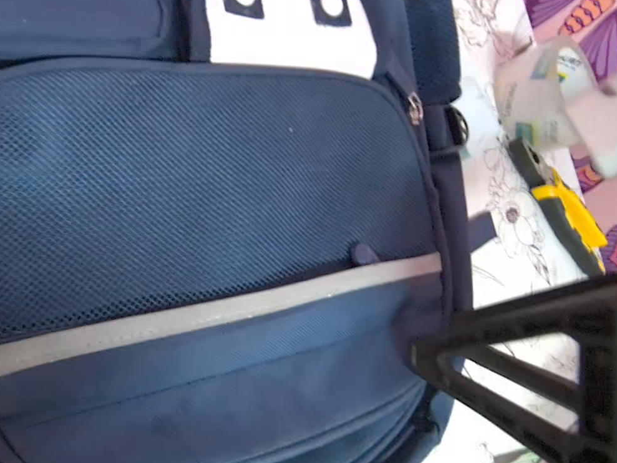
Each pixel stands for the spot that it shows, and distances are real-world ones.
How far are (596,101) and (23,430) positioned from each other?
0.775 ft

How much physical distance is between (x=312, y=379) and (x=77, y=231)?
0.114m

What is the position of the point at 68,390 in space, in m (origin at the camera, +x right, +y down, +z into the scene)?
(-0.081, 0.051, 0.124)

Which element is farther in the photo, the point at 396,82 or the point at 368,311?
the point at 396,82

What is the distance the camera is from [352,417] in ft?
0.628

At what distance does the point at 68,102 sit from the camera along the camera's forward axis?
0.143 m

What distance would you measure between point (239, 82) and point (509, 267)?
0.356m

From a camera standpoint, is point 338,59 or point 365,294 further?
point 338,59

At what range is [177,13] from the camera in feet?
0.615

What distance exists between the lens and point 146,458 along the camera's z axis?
0.441 feet

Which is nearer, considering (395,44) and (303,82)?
(303,82)

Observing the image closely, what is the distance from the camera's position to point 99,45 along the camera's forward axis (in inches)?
6.32

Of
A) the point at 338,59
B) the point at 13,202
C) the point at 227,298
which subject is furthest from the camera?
the point at 338,59

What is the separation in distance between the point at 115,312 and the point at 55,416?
1.51 inches

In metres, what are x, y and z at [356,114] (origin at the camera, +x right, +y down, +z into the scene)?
(0.020, -0.055, 0.232)

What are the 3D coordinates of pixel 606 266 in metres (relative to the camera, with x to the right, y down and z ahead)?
(0.360, 0.046, 0.658)

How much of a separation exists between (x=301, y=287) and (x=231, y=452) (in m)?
0.070

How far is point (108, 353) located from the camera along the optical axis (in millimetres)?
134

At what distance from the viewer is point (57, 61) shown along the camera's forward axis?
143mm

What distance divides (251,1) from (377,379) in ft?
0.585

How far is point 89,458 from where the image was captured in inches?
4.86

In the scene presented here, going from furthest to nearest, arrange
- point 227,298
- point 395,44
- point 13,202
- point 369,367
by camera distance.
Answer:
point 395,44
point 369,367
point 227,298
point 13,202

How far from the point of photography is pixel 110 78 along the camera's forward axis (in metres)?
0.154
